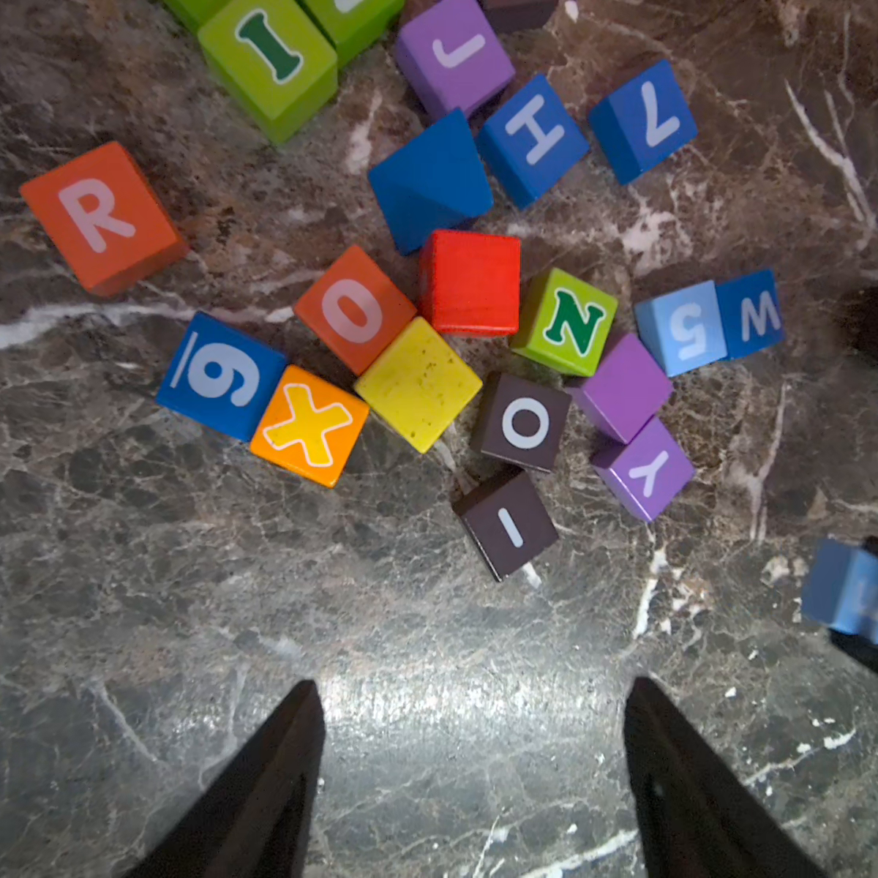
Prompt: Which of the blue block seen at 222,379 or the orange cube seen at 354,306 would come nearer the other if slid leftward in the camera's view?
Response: the orange cube

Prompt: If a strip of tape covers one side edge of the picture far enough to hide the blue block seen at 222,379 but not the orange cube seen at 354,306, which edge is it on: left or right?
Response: left

